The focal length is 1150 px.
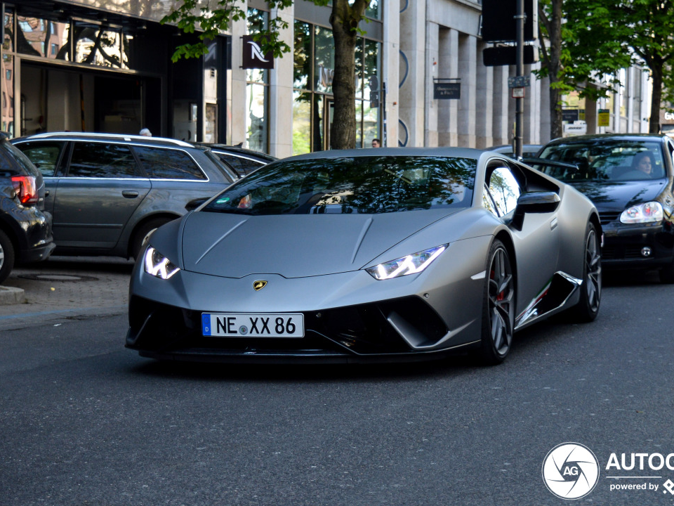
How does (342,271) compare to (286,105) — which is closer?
(342,271)

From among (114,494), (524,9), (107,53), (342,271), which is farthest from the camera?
(107,53)

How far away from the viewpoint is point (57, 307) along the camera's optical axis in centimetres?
983

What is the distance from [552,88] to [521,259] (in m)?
20.5

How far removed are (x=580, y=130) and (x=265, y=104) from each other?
8.40 meters

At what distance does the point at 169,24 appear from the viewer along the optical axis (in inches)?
939

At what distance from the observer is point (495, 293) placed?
6.38 metres

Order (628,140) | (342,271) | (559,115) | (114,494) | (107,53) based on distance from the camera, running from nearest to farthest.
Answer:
(114,494) < (342,271) < (628,140) < (107,53) < (559,115)

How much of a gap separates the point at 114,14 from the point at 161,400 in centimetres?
1787

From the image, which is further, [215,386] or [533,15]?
[533,15]

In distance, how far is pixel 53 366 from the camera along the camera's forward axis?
6575 millimetres

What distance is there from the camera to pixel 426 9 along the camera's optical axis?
38.6 meters

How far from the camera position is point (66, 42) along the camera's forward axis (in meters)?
22.1

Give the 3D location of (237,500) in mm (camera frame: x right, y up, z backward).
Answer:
(-326, -811, -3775)

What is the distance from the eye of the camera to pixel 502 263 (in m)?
6.55

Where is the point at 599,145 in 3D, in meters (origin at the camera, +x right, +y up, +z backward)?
(2.91, 1.18, -12.82)

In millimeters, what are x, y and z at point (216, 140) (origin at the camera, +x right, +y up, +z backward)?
(-2709, 2535, -25900)

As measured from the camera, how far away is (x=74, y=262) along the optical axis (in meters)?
14.4

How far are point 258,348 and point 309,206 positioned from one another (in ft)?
3.66

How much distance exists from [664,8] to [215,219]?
2797cm

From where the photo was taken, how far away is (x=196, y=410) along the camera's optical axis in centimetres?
523

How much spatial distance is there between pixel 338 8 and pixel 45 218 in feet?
20.6

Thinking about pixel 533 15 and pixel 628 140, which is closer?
pixel 628 140
